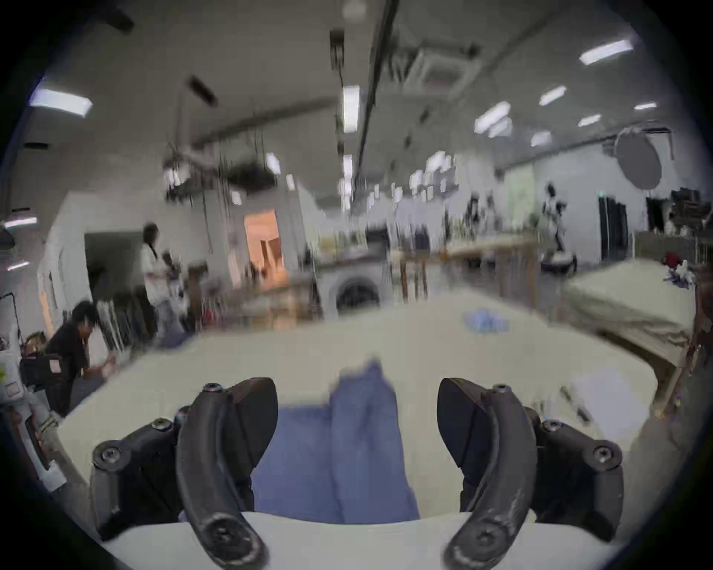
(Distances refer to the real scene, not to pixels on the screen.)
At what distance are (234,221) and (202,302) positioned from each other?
3.12 m

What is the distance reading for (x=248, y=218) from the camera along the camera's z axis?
19.938ft

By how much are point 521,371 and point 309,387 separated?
0.61m

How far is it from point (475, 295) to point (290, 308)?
68.29 inches

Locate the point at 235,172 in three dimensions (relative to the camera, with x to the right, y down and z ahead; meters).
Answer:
(-3.122, -2.918, 4.354)

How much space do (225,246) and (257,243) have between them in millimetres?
1069

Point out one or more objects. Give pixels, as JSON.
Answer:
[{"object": "high ceiling", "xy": [386, 84]}]

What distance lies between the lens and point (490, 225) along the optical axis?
12.232 feet

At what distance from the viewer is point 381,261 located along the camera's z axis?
64.10 inches

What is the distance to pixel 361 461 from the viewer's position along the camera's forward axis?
1.019 feet

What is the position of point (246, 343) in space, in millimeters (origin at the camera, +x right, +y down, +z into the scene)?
(-577, 307, 981)

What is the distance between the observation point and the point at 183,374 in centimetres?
66.2

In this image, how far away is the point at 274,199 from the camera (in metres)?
6.03

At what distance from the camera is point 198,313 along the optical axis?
323.7cm

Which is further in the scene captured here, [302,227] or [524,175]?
[302,227]

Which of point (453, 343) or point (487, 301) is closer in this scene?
point (453, 343)

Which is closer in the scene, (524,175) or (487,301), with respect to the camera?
(487,301)

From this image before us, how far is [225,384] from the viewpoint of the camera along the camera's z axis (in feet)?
2.01
